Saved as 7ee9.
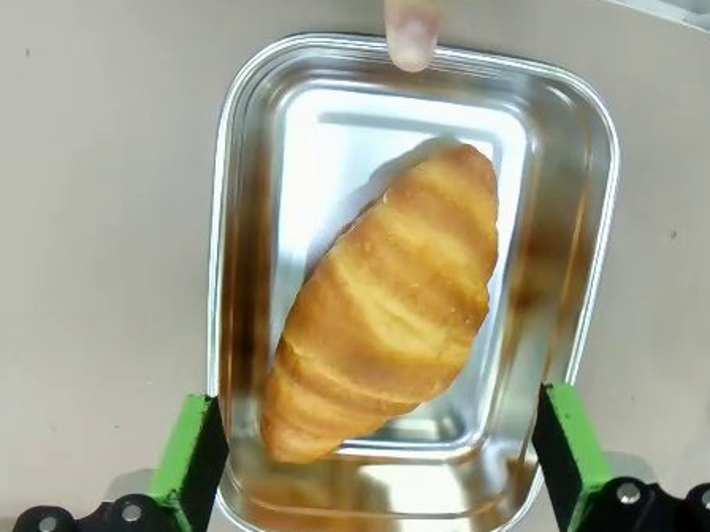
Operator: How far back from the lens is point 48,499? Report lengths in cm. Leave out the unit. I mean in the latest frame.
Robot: 26.8
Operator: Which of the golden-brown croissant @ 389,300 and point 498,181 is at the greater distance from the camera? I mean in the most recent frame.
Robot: point 498,181
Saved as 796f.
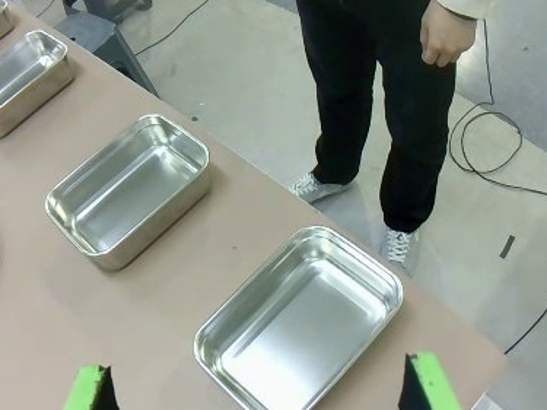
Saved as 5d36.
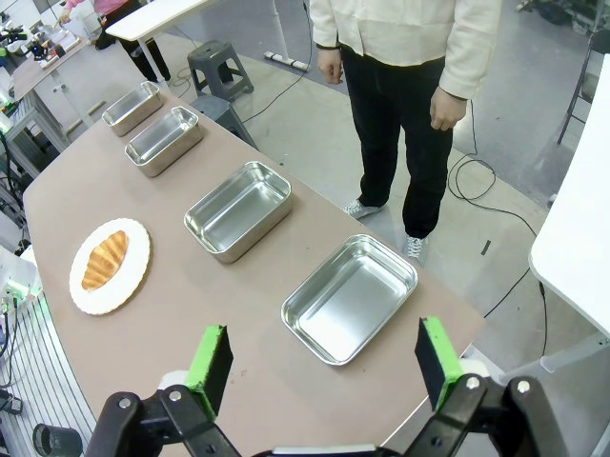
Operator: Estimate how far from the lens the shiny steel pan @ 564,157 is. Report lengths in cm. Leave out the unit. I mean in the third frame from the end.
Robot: 20.0
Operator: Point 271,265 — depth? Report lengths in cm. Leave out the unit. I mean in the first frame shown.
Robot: 23.2
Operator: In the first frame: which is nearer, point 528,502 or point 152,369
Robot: point 528,502
